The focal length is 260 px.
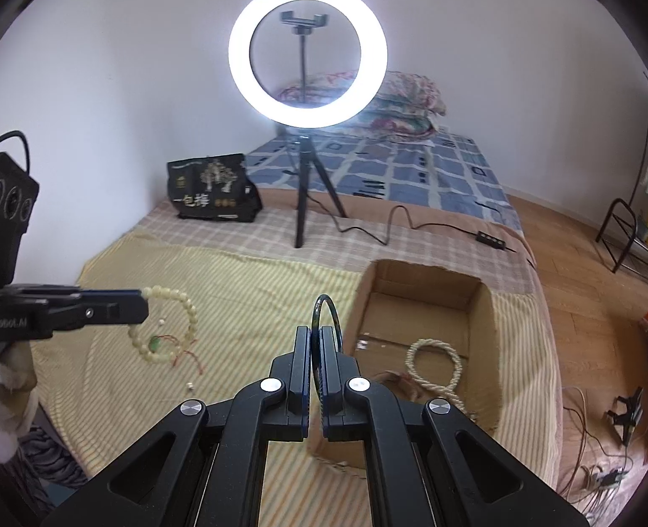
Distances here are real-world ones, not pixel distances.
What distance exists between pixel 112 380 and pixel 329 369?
15.51 inches

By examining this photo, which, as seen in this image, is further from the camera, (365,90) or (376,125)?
(376,125)

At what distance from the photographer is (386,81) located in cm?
85.0

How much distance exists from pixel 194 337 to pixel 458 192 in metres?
0.743

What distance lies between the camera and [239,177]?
1.635 ft

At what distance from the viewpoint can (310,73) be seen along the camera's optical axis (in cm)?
129.6

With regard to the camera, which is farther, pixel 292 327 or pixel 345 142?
pixel 345 142

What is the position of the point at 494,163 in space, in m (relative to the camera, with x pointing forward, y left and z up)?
(1.280, -1.077, 0.629)

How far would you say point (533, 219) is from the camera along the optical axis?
114.0 cm

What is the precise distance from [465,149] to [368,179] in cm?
69.4

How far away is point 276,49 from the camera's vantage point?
934 mm

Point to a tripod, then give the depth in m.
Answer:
[304, 171], 0.443 m

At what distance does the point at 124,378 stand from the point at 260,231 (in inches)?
14.96

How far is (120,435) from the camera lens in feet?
0.675

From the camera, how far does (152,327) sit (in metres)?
0.342

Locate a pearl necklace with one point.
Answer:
(434, 363)

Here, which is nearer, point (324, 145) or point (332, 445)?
point (332, 445)

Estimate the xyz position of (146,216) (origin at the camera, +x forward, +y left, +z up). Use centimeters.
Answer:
(60.9, 50.9, 13.6)

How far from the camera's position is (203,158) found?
49.3 cm

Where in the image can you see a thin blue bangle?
(328, 308)

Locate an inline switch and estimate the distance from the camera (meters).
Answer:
(488,239), 0.461 meters

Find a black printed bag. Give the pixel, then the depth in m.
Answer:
(211, 189), 0.525 m
